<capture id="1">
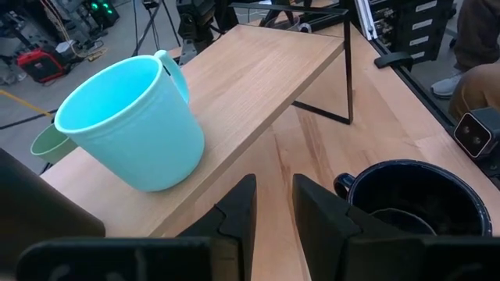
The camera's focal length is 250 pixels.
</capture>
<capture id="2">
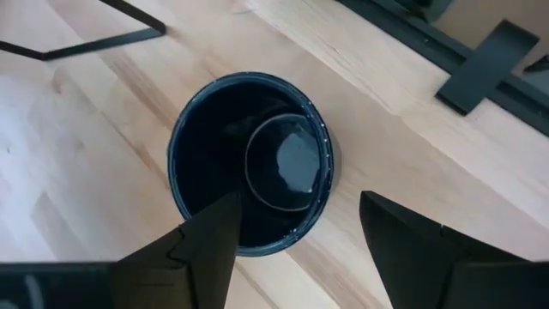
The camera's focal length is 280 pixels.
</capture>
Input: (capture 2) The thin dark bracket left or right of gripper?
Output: Left
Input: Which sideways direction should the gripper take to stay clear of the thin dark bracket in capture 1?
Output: Left
